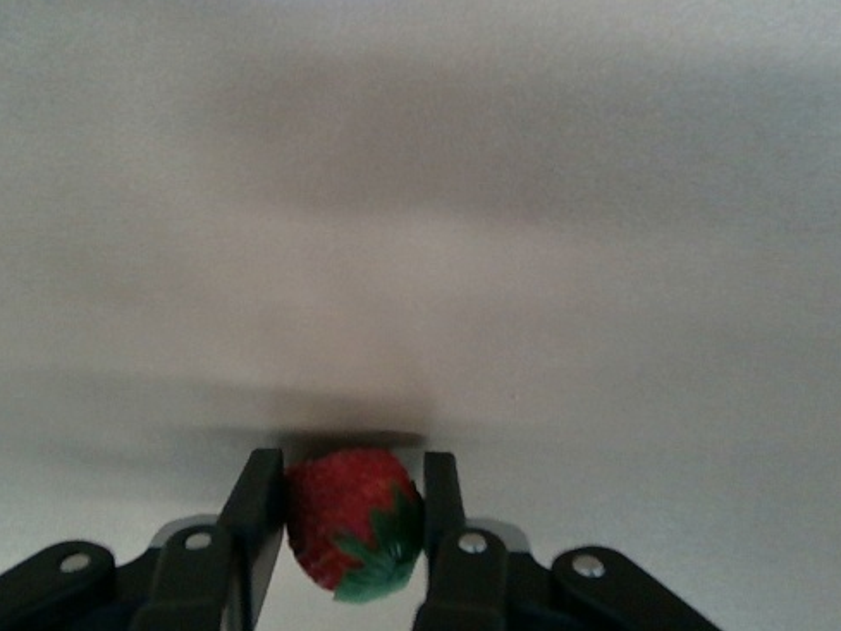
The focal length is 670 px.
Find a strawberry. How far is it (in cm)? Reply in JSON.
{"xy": [355, 504], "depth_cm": 14.1}
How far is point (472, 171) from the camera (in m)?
0.13
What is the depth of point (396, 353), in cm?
15.0
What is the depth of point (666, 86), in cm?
12.8
